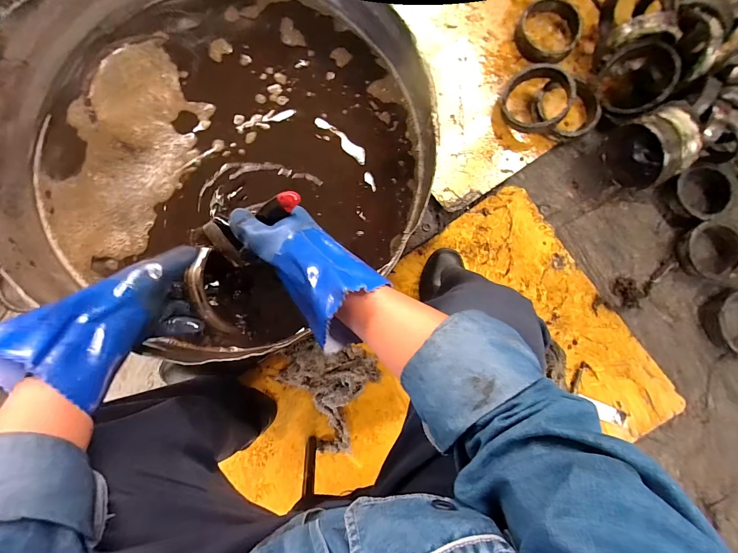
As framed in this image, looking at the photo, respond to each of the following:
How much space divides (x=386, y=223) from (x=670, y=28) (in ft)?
2.447

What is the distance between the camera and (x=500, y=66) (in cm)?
79.6

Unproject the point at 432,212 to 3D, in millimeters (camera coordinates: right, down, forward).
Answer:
(147, -148, 762)

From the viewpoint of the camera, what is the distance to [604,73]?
0.761 metres

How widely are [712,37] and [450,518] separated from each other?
3.289 ft

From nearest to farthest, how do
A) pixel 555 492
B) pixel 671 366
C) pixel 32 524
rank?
pixel 555 492, pixel 32 524, pixel 671 366

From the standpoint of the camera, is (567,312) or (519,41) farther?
(519,41)

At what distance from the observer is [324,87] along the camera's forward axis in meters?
0.483

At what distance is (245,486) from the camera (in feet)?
2.396

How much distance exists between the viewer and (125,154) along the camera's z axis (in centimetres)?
47.2

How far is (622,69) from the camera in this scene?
2.532 ft

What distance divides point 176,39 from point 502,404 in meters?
0.624

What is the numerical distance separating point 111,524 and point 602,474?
405mm

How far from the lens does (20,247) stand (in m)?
0.412

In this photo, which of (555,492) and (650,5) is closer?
(555,492)

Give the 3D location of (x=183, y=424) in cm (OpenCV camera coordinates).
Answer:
(-23.1, 18.5, 41.4)

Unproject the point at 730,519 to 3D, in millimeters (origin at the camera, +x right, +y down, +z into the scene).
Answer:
(681, 458, 625)

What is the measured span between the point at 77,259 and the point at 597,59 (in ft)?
3.500

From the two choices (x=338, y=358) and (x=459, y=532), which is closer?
(x=459, y=532)

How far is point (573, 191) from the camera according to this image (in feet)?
2.481

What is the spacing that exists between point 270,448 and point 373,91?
738mm

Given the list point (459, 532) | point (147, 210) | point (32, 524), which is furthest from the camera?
point (147, 210)

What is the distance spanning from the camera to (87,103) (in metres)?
0.471
